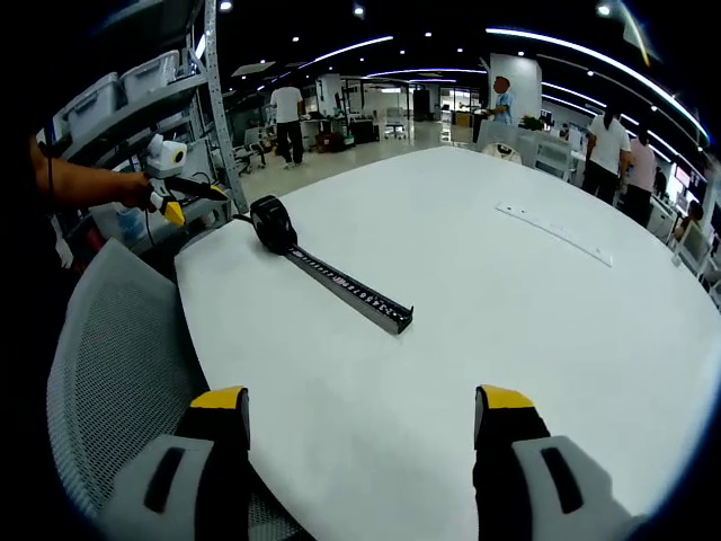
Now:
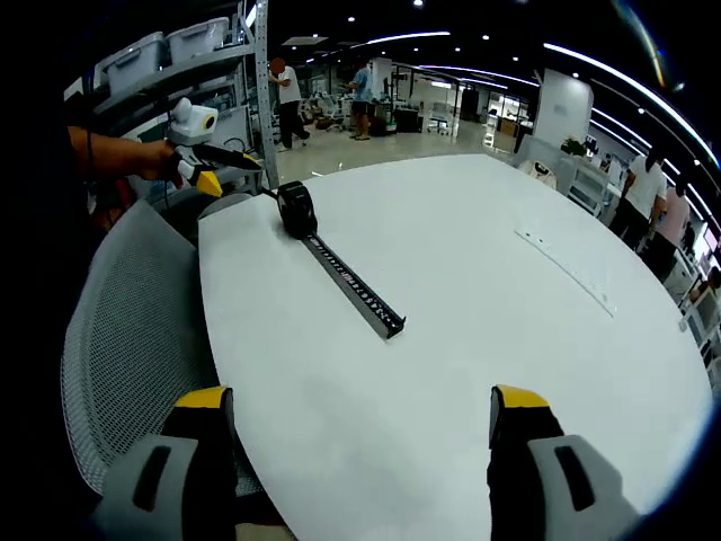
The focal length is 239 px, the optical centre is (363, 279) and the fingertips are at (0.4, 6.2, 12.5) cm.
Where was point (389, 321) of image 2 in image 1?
[396, 315]
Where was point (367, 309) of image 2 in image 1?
[369, 308]
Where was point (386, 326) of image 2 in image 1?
[394, 320]
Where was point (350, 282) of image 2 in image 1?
[344, 285]
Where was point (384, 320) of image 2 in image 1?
[391, 315]
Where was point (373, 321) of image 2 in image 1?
[378, 319]
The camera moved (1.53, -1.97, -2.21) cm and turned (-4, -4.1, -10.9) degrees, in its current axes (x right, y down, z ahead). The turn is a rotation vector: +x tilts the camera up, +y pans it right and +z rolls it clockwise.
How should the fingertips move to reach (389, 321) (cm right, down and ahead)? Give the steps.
In image 1: (396, 315)
Lens distortion: small
With the camera's turn undone = (396, 315) rotated by (4, 4.1, 10.9) degrees = (407, 306)
Disparity in x = 407 - 389 = 18 px
Pixels from centre = 407 - 363 = 44 px
Depth = (focal length * move right - pixels from centre * move ahead) / disparity = (239 * 1.53 - 44 * (-2.21)) / 18 = (365.67 - (-97.24)) / 18 = 462.91 / 18 = 25.7 cm
Right of the camera ≈ 2.8 cm
Down from the camera ≈ 4.7 cm
From the fingertips = (right, down, depth) - fingertips = (2.8, 4.7, 25.7) - (0.4, 6.2, 12.5) = (2.4, -1.5, 13.2) cm
Is that point where the fingertips would close? no
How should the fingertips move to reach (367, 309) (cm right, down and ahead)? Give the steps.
In image 1: (369, 308)
Lens distortion: small
With the camera's turn undone = (369, 308) rotated by (4, 4.1, 10.9) degrees = (382, 294)
Disparity in x = 382 - 367 = 15 px
Pixels from centre = 382 - 363 = 19 px
Depth = (focal length * move right - pixels from centre * move ahead) / disparity = (239 * 1.53 - 19 * (-2.21)) / 15 = (365.67 - (-41.99)) / 15 = 407.66 / 15 = 27.2 cm
Right of the camera = (x - centre x) * depth / focal length = (367 - 363) * 27.2 / 239 = 0.5 cm
Down from the camera = (y - centre y) * depth / focal length = (309 - 279) * 27.2 / 239 = 3.4 cm
From the fingertips = (right, down, depth) - fingertips = (0.5, 3.4, 27.2) - (0.4, 6.2, 12.5) = (0.1, -2.8, 14.7) cm
Is that point where the fingertips would close? no
